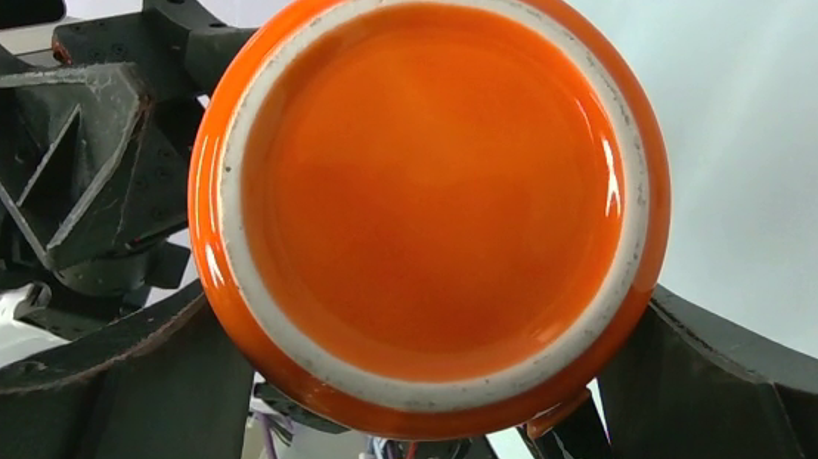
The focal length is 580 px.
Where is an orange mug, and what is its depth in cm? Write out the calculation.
Position in the image: (428, 205)
Edges: (189, 200), (669, 200)
Apparent span = 669 - 189 = 480 px
Physical span ≈ 8.0 cm
Depth = focal length × physical span / apparent span = 580 × 8.0 / 480 = 9.7 cm
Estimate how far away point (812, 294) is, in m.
0.279
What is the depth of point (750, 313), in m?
0.303
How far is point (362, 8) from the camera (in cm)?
9.6
